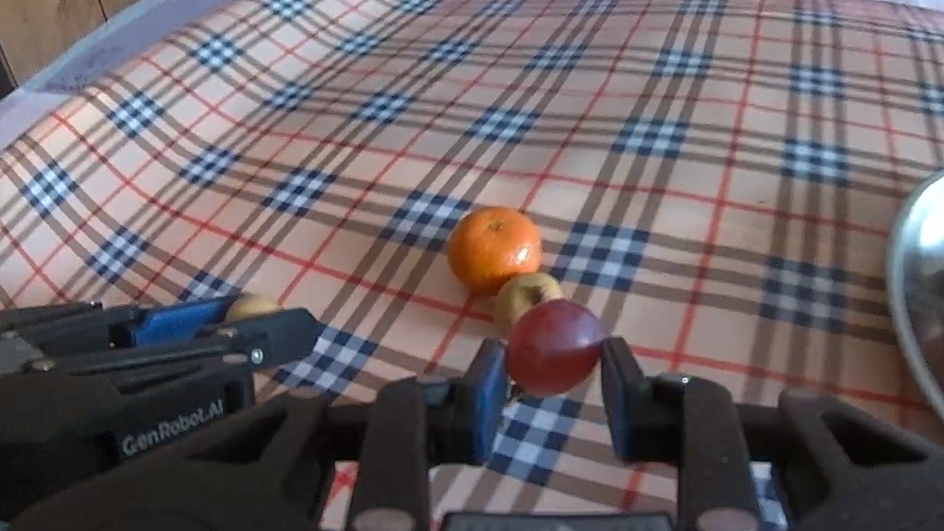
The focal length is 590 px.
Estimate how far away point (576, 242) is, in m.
0.290
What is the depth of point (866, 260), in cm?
25.7
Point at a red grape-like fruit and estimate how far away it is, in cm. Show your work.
Location: (558, 337)
Edge pixels: (516, 382), (591, 312)
Apparent size = sqrt((591 - 516)^2 + (382 - 312)^2) = 103 px
Real size: about 2.4 cm
Distance from the camera = focal length * real size / apparent size = 590 * 2.4 / 103 = 13.7 cm
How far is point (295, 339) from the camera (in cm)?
18.4
